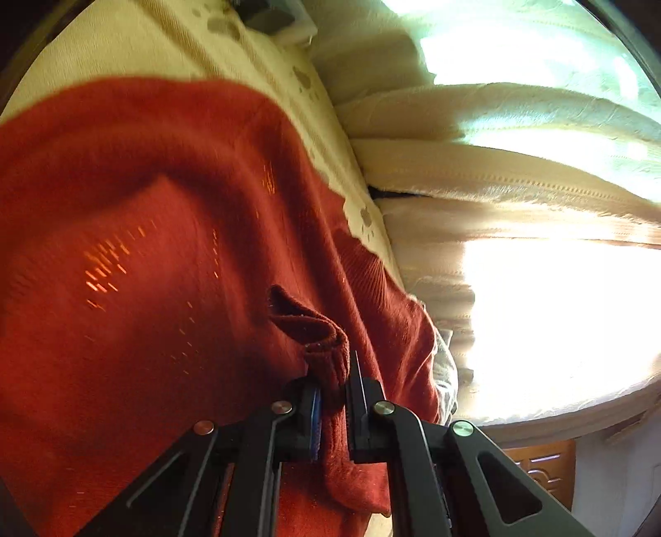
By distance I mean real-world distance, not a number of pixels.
Question: How far are the point at <416, 226> and the point at <317, 147> from each other?
Answer: About 233 mm

Question: Measure the straight-line distance from the point at <261, 124> to the point at <397, 267>.
Answer: About 393 mm

Question: What's the range from the camera to the point at <336, 140>?
Answer: About 306 mm

Question: Tell me if the point at <345, 159> is farther away than the point at <416, 226>.
Answer: Nope

Question: Depth reading at the point at <317, 147>?
Answer: About 256 mm

Question: depth from camera for the point at <397, 267>
Answer: About 492 mm

Question: how far between the point at <395, 180> and the point at <336, 140>
Answer: About 108 mm

